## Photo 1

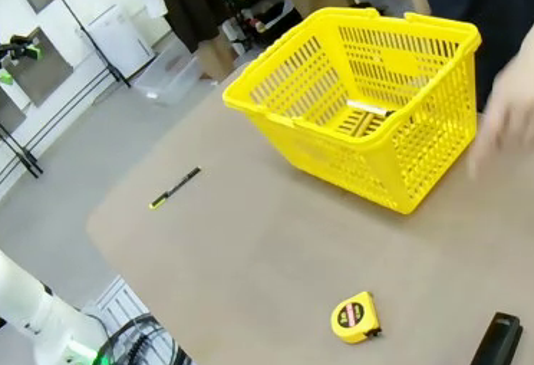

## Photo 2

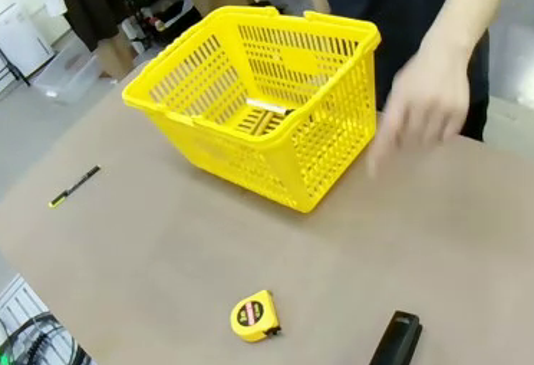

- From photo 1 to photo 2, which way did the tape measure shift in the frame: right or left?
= left
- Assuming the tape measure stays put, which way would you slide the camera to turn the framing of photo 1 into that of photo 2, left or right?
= right
